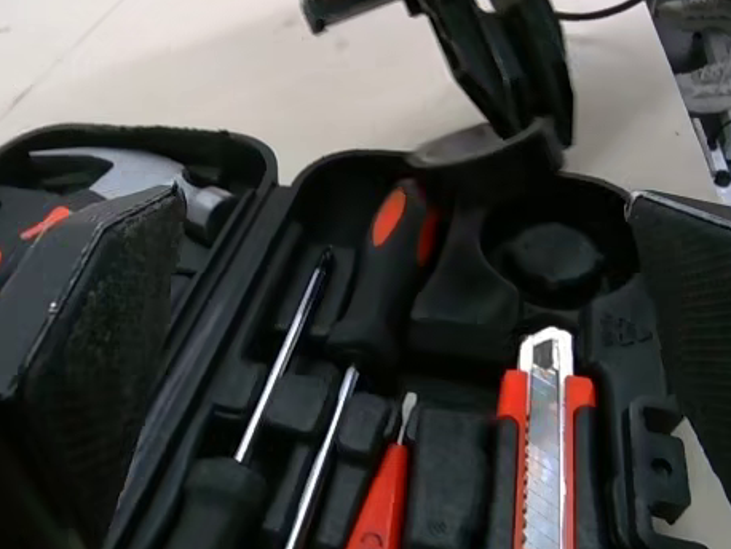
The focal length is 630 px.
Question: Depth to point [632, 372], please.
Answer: 190 mm

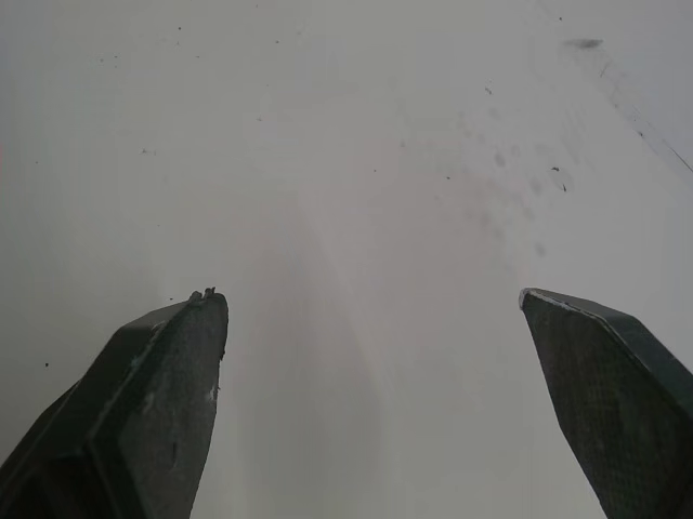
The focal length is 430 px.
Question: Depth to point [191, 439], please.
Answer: 74 mm

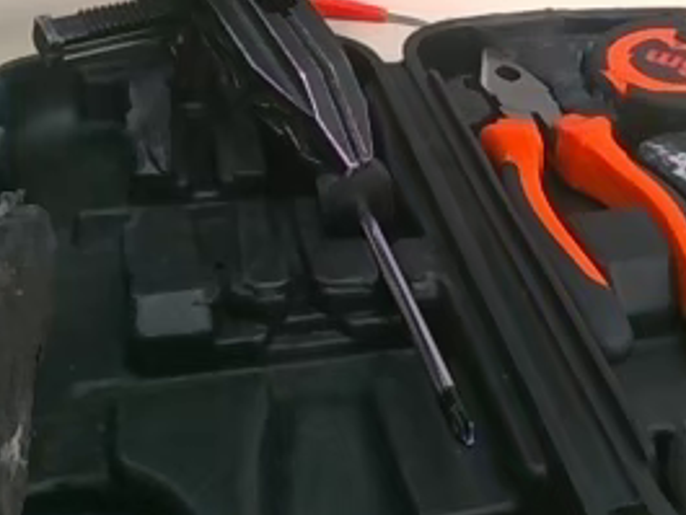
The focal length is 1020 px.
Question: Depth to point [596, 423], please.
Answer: 237 mm

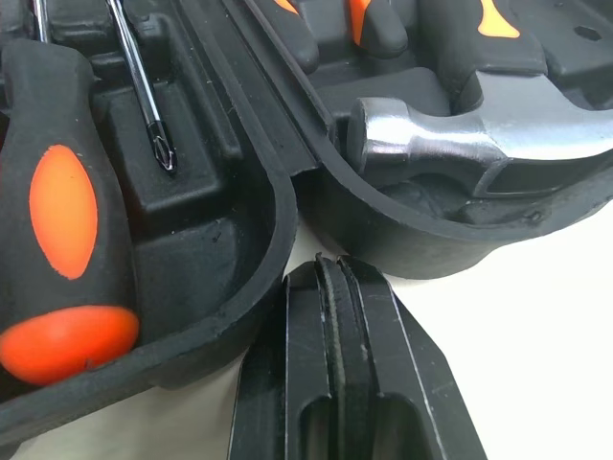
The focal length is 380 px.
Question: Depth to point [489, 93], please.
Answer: 105 mm

